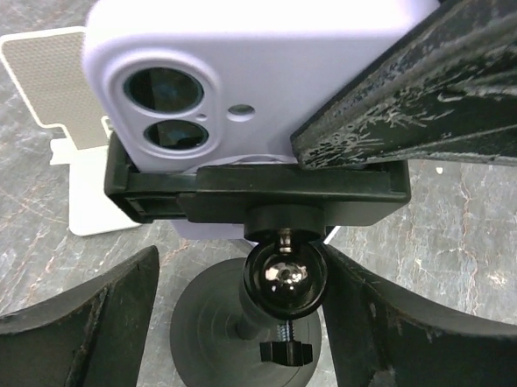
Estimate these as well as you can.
Where is the black phone stand at [245, 368] left-right relative to the gripper fingers, and how far? (Unit: mm) Right 5 mm.
Say which of the ball joint at [285, 276] and the lavender phone at [245, 80] is closer to the gripper's fingertips. The ball joint.
Give the depth of the black phone stand at [245, 368] relative to the camera. (Unit: mm) 245 mm.
